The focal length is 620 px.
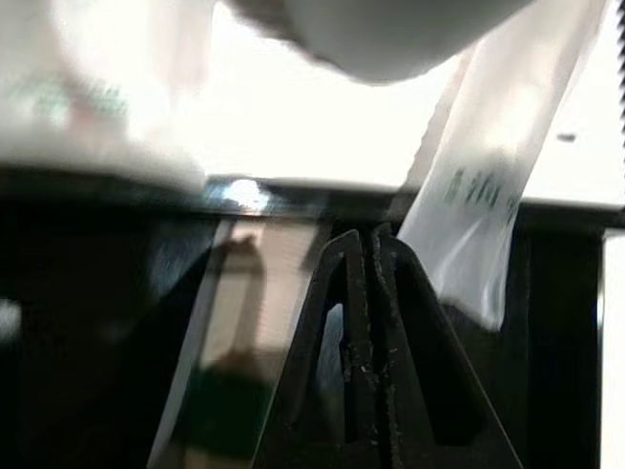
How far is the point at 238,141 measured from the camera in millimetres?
168

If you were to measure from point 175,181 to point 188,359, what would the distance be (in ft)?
0.24

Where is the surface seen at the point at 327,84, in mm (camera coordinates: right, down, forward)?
(4, -41, 177)

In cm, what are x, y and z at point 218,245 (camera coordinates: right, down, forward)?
(-3.2, 0.4, 21.2)

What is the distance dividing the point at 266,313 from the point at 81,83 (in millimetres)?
96

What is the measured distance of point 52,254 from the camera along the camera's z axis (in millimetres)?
203

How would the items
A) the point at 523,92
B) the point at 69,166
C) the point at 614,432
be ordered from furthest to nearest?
1. the point at 614,432
2. the point at 523,92
3. the point at 69,166

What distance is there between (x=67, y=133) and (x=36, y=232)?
6.6cm

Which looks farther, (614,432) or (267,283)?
(614,432)

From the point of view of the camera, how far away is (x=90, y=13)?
15.2cm

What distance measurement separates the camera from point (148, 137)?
0.16 meters

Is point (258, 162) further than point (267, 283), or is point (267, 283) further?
point (267, 283)

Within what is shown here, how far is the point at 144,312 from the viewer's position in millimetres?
207

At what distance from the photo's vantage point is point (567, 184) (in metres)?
0.19

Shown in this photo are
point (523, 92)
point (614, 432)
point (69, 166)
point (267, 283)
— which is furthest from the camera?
point (614, 432)

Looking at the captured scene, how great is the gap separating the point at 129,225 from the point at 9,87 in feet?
0.23

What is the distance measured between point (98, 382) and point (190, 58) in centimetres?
10.8

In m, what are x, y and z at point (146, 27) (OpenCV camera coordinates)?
(-0.041, -0.051, 0.158)

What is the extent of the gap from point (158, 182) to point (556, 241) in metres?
0.14

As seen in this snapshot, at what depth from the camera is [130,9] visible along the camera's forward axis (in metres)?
0.16

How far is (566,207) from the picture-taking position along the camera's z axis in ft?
0.62

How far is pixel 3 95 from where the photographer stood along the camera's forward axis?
0.478ft

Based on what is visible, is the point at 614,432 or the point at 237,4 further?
the point at 614,432
